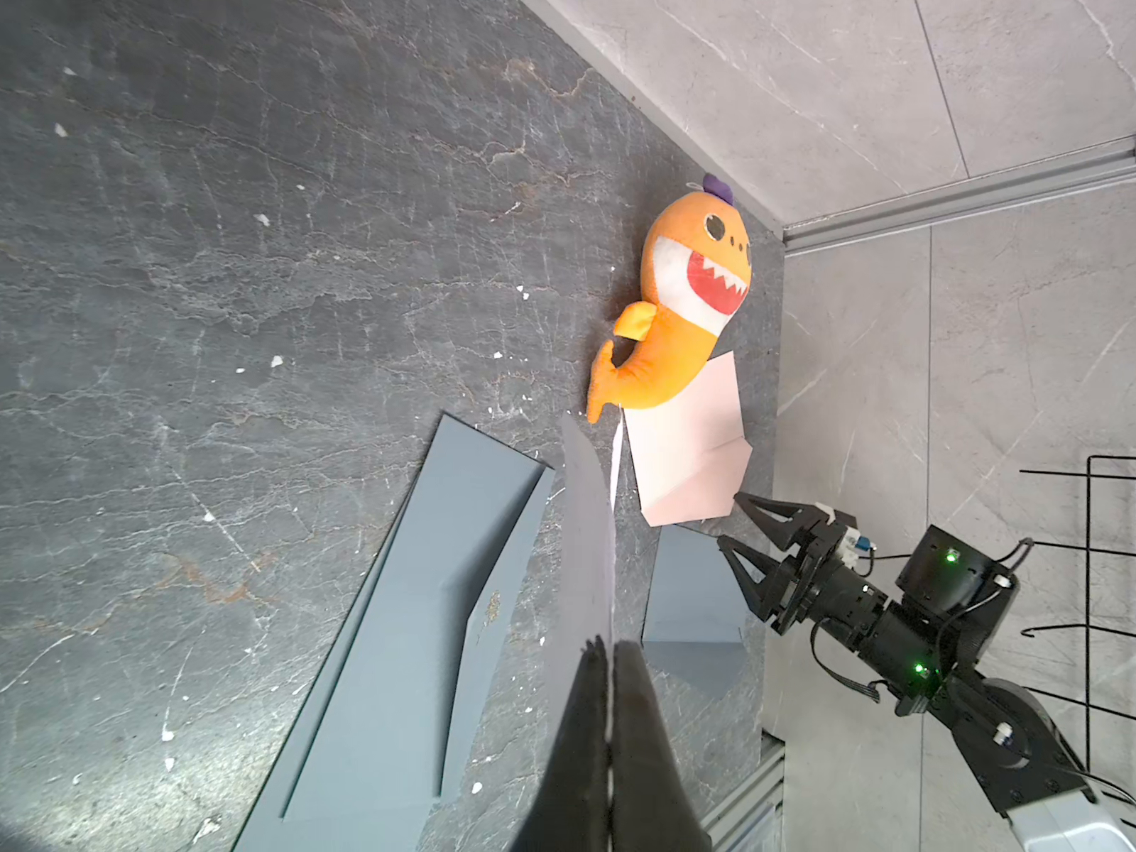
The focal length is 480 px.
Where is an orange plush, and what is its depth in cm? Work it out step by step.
Pixel: (694, 255)
Opposite edges: (636, 408), (729, 188)
Span in the image = √((729 − 636)² + (408 − 188)²) = 239 px
Real span ≈ 21.4 cm
Distance = focal length × real span / span in the image = 480 × 21.4 / 239 = 43.0 cm
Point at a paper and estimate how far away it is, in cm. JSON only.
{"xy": [694, 610], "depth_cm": 54.5}
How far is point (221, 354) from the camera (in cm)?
23.6
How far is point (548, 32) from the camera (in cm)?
39.1
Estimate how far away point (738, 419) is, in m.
0.62
